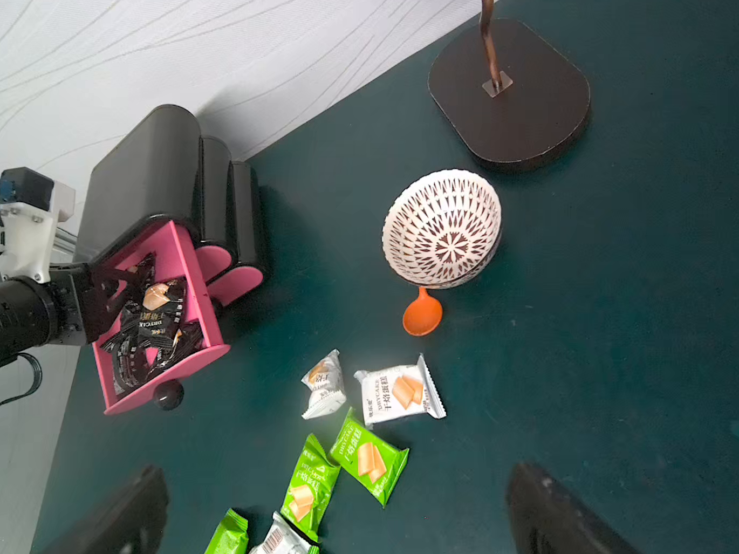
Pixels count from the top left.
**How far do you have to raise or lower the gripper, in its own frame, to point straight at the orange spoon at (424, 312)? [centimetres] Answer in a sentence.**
For the arm to point straight at the orange spoon at (424, 312), its up/down shift in the gripper's own frame is 10.5 cm down.

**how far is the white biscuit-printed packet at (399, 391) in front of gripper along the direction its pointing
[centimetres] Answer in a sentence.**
Counting only the direction the gripper points, the white biscuit-printed packet at (399, 391) is ahead of the jaw tips by 21.3 cm.

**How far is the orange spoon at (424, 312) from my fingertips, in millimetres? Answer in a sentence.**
The gap between the jaw tips and the orange spoon at (424, 312) is about 301 mm.

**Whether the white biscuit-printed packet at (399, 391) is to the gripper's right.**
Yep.

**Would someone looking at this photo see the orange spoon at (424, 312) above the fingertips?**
Yep.

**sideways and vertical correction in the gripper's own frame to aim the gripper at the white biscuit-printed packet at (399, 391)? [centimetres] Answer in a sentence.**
The sideways and vertical offset from the gripper's axis to the white biscuit-printed packet at (399, 391) is 7.0 cm to the right and 15.9 cm down.

